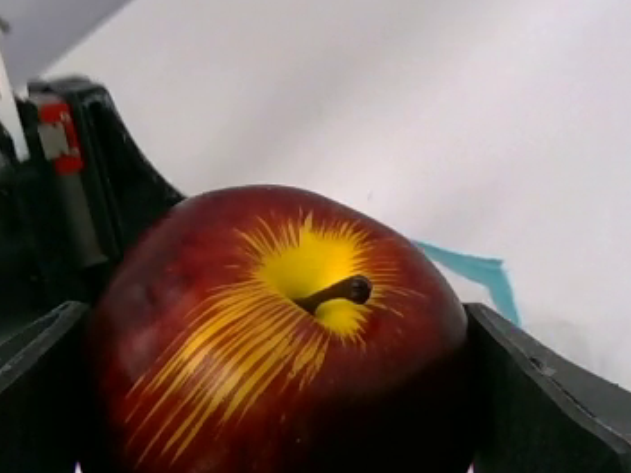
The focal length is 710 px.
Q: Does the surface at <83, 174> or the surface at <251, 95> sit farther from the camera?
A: the surface at <251, 95>
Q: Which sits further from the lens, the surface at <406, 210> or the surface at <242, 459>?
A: the surface at <406, 210>
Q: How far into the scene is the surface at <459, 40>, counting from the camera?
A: about 0.539 meters
